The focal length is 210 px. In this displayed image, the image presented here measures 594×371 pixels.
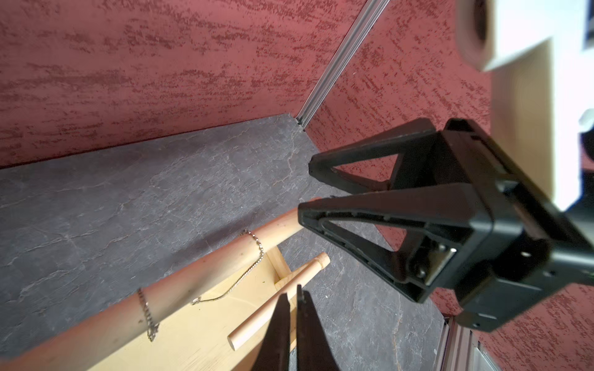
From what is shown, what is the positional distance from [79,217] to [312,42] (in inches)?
20.99

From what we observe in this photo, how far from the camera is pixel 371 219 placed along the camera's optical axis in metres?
0.100

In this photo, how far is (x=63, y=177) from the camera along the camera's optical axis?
12.26 inches

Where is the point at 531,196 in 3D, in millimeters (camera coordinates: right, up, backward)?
(97, -5, -85)

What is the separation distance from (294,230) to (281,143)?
1.456ft

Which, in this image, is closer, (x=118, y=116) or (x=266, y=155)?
(x=118, y=116)

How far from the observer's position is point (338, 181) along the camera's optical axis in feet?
0.515

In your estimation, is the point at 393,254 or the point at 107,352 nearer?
the point at 107,352

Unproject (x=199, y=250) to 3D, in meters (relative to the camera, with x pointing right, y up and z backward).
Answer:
(-0.161, -0.105, -0.353)

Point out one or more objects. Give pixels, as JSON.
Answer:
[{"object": "necklace", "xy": [262, 253]}]

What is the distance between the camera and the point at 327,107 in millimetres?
673

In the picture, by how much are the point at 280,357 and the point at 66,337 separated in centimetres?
9.3

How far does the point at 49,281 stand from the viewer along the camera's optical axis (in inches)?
10.00

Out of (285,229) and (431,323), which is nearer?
(285,229)

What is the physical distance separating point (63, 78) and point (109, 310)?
0.317m

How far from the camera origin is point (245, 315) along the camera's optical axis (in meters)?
0.336

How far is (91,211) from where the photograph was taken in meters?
0.308

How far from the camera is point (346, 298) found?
17.42 inches
